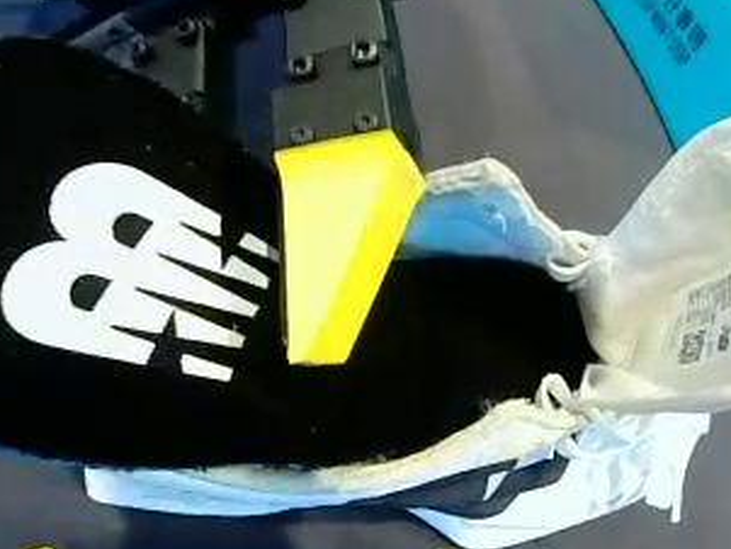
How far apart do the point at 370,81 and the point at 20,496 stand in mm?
194

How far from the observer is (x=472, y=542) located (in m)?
0.180

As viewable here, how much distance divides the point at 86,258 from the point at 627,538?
0.896ft

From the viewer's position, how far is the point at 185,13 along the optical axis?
0.357 feet

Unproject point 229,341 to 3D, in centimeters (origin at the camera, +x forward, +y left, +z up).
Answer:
(7.6, 2.1, -1.0)

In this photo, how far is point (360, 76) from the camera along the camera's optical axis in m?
0.086

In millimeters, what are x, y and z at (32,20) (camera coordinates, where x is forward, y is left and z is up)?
(267, 209, 190)

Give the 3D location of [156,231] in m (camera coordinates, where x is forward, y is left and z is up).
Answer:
(0.065, 0.028, 0.006)

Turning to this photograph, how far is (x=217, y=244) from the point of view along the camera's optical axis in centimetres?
7.6

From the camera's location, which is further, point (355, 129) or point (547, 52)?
point (547, 52)

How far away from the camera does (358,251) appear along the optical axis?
3.23 inches

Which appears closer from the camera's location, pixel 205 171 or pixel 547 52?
pixel 205 171

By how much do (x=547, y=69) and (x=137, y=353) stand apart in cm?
38.6

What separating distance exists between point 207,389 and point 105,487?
0.430ft

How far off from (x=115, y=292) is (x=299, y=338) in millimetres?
32

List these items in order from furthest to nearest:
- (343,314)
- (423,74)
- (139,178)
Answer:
(423,74) > (343,314) > (139,178)

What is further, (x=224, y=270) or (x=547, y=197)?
(x=547, y=197)

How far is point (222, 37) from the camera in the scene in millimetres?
110

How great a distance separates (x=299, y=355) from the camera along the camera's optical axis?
81 mm

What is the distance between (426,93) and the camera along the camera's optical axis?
30.3 cm

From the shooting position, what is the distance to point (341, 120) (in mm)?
85

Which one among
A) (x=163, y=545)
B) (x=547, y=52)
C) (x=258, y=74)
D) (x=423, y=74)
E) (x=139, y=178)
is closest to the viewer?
(x=139, y=178)

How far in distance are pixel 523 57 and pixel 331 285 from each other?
1.144 feet
